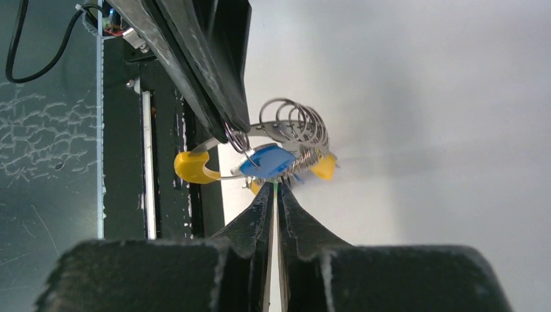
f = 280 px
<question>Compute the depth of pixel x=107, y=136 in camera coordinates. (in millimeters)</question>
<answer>373 mm</answer>
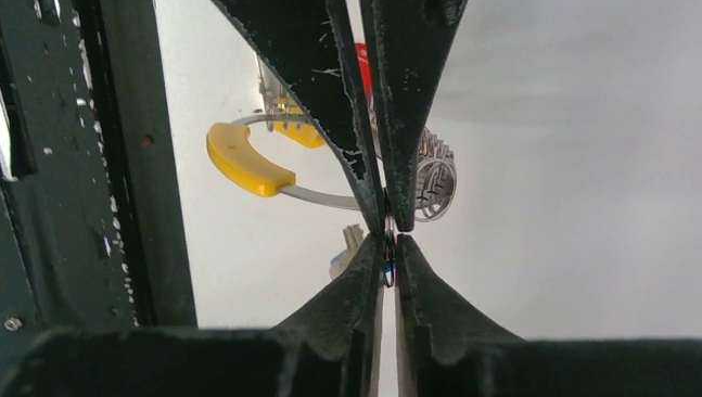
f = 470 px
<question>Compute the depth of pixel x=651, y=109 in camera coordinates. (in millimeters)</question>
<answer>344 mm</answer>
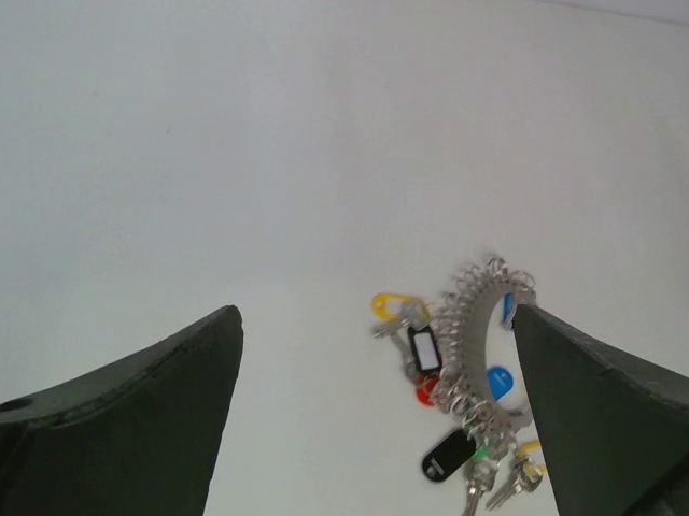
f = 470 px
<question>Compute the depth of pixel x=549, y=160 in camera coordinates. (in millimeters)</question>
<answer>487 mm</answer>
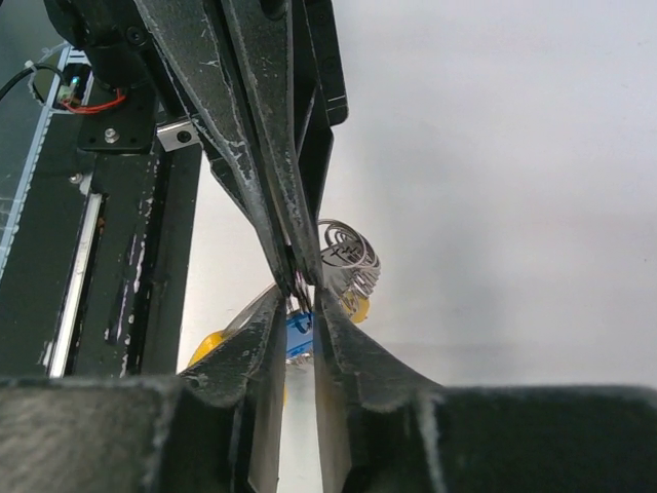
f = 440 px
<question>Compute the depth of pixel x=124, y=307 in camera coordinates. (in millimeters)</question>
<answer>360 mm</answer>
